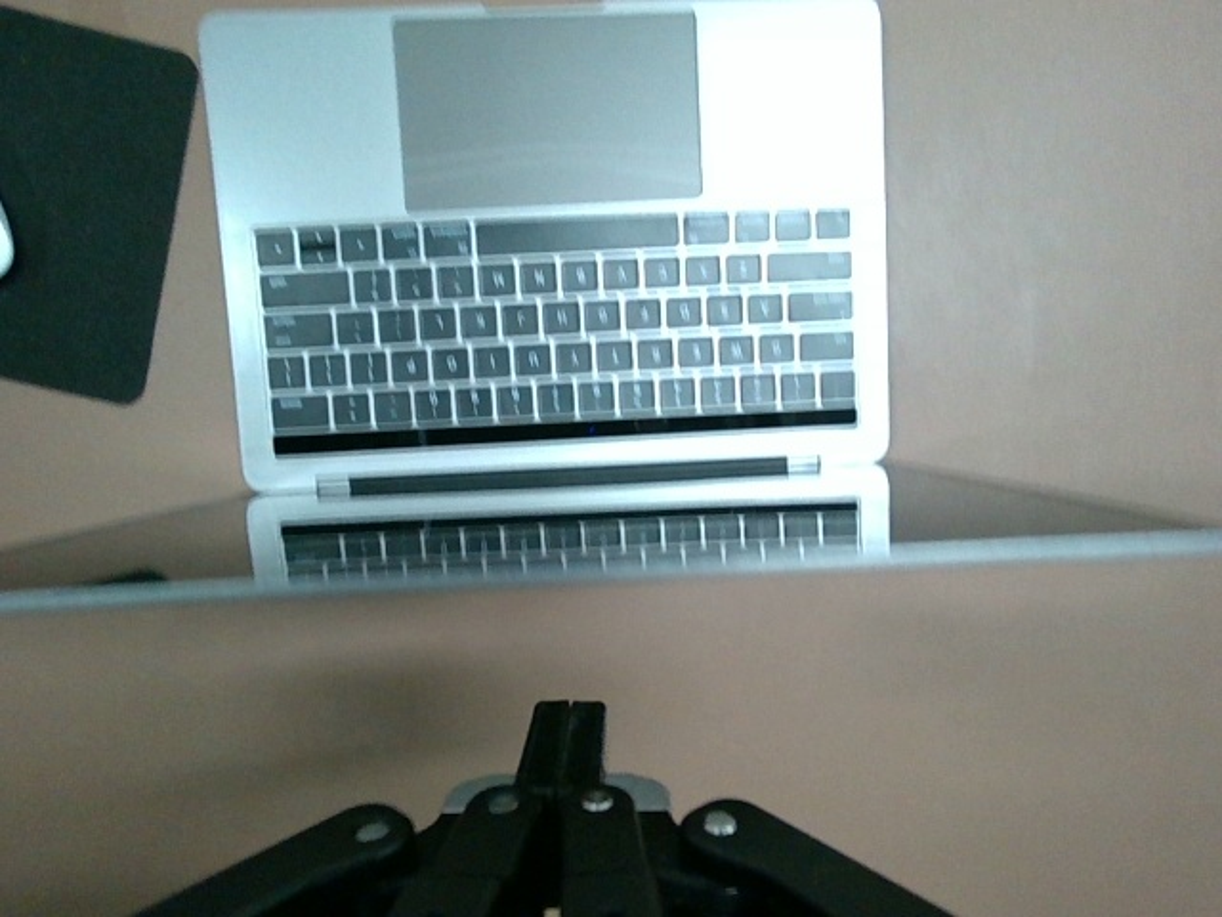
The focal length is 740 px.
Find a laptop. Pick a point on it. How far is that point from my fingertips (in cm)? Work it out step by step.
Where the fingertips would meet: at (570, 746), depth ≈ 16.4 cm
Laptop: at (566, 243), depth ≈ 33.6 cm
Forward = object depth - fingertip depth = 33.6 - 16.4 = 17.2 cm
Right of the fingertips ≈ -1.3 cm
Down from the fingertips ≈ -16.4 cm
Distance = √(forward² + right² + down²) = √(17.2² + (-1.3)² + (-16.4)²) = 23.8 cm
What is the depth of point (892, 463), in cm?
35.5
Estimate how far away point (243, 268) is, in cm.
33.3
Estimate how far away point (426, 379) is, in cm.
34.0
